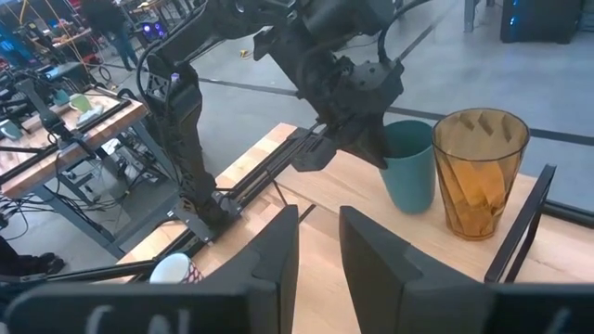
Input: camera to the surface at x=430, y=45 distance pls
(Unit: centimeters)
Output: 289.5 cm
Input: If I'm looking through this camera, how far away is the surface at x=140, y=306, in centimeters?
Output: 3.5 cm
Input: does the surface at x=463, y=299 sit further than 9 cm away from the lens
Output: No
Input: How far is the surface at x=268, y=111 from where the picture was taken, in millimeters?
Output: 2905 mm
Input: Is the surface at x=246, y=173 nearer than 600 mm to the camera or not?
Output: No
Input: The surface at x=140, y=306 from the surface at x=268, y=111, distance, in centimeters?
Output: 293.2 cm
